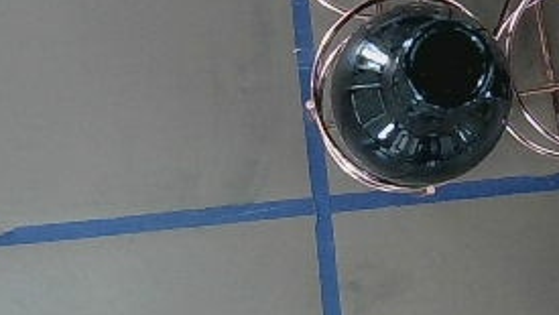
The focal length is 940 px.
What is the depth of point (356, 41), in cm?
36.7
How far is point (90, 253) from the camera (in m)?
0.528
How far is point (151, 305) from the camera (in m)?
0.528
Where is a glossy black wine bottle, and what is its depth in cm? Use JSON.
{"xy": [419, 90], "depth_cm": 27.1}
